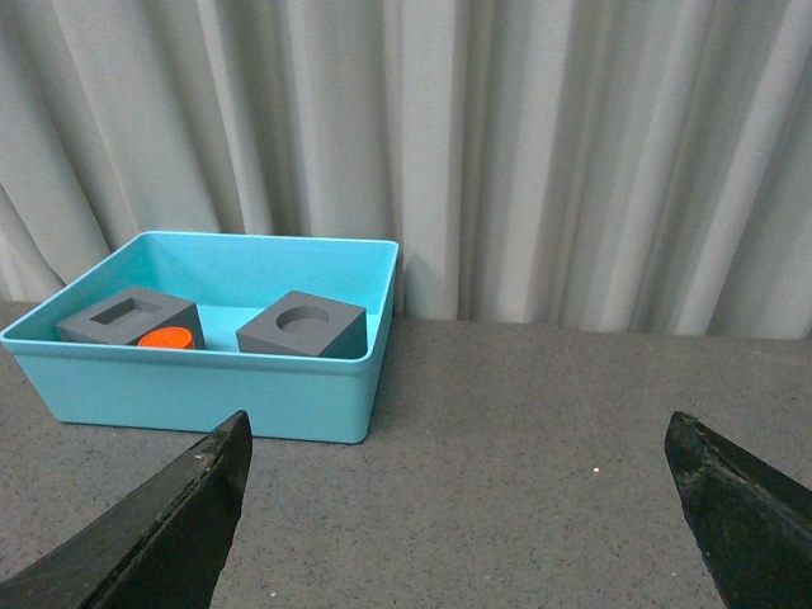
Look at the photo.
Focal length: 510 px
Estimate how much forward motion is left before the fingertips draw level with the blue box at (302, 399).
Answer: 25.3 cm
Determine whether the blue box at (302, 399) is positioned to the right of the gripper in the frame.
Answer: No
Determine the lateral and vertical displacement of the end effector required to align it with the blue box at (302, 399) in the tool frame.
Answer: 9.6 cm left, 20.7 cm down
